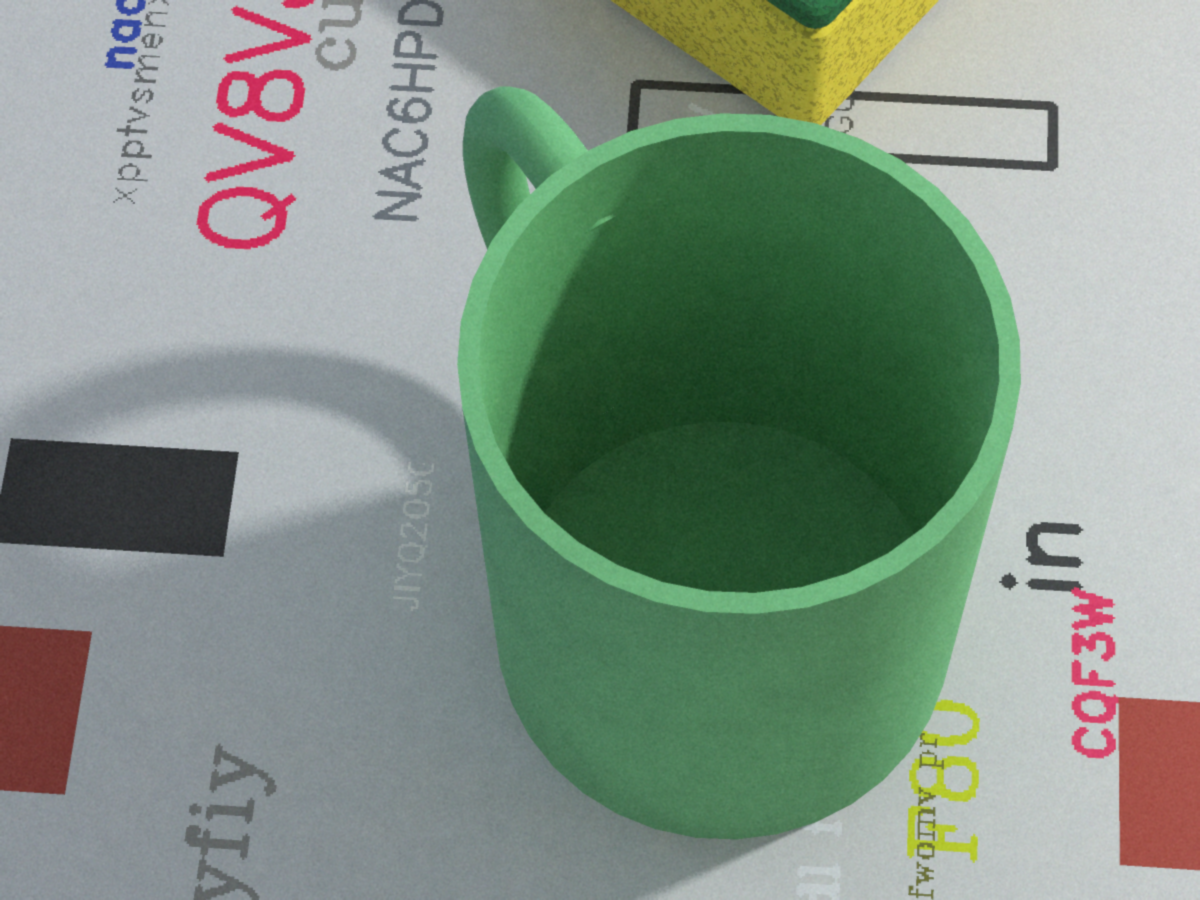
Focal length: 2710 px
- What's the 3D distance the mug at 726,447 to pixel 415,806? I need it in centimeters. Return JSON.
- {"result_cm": 8.4}
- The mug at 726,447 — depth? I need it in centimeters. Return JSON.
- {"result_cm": 48.1}
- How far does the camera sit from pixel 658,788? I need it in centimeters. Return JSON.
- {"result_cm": 43.5}
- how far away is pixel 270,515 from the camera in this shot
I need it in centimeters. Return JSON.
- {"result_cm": 48.1}
